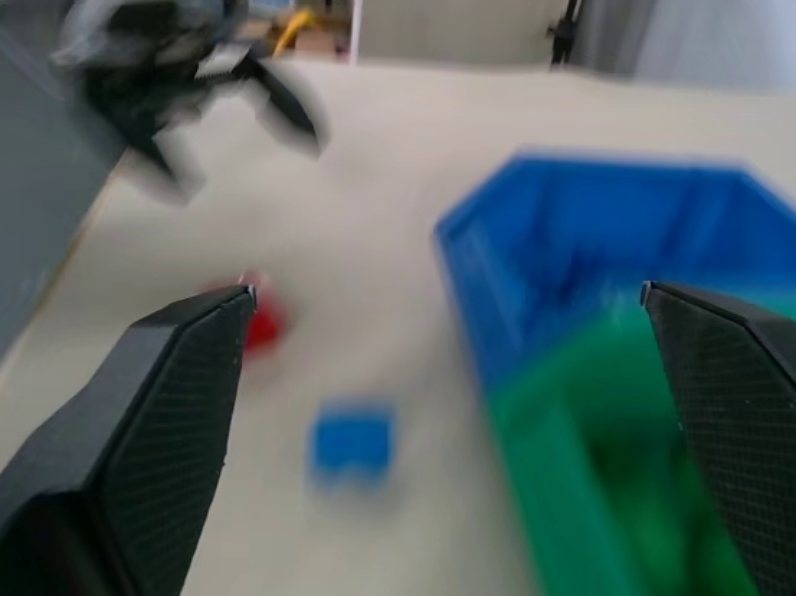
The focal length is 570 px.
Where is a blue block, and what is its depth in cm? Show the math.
Location: (351, 436)
Opposite edges: (311, 443), (392, 443)
Apparent span = 392 − 311 = 81 px
Actual span ≈ 3.1 cm
Depth = focal length × actual span ÷ apparent span = 570 × 3.1 ÷ 81 = 21.8 cm
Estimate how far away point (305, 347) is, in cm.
27.5
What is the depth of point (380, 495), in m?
0.21
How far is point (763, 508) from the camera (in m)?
0.07
